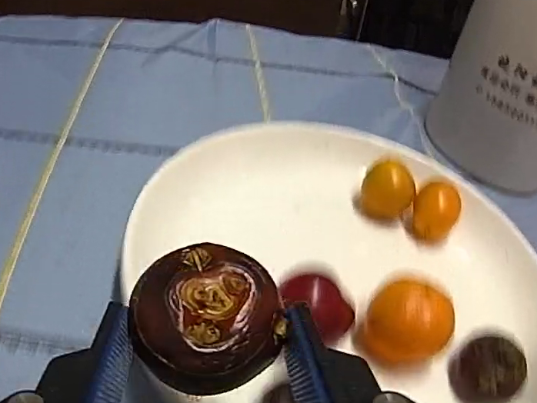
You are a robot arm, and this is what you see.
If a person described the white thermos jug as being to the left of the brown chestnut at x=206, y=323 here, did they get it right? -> No
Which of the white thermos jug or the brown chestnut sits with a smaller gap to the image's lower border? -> The brown chestnut
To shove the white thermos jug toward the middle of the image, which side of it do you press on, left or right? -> Right
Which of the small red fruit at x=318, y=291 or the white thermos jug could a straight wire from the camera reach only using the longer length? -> The white thermos jug
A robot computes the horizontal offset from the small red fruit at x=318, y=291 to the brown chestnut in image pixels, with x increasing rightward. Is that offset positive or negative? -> Negative
